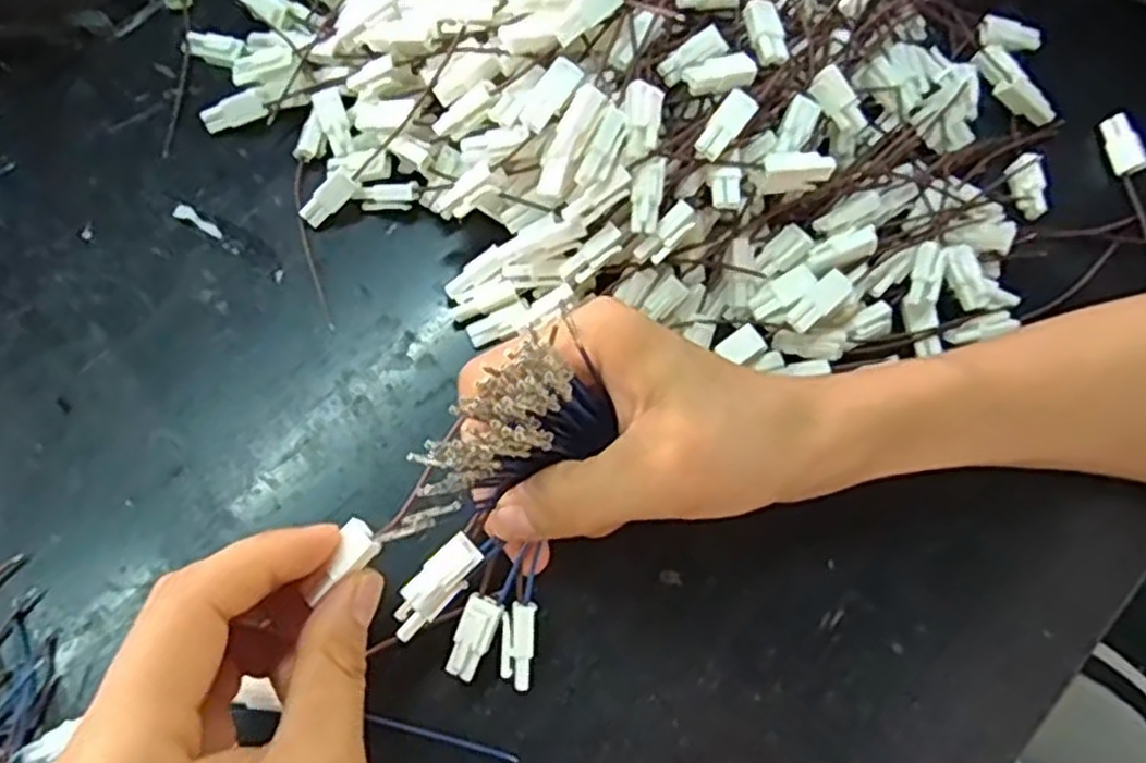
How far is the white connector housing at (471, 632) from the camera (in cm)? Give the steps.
Edges: (490, 596), (456, 677)
True size ≈ 2.7 cm
Size in pixels = √((490 − 456)² + (677 − 596)²) = 88 px
Focal length ≈ 840 px
Distance = focal length × true size ÷ size in pixels = 840 × 2.7 ÷ 88 = 25.8 cm
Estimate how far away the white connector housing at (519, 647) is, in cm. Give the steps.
Edges: (521, 602), (514, 690)
True size ≈ 2.7 cm
Size in pixels = √((521 − 514)² + (690 − 602)²) = 88 px
Distance = focal length × true size ÷ size in pixels = 840 × 2.7 ÷ 88 = 25.8 cm
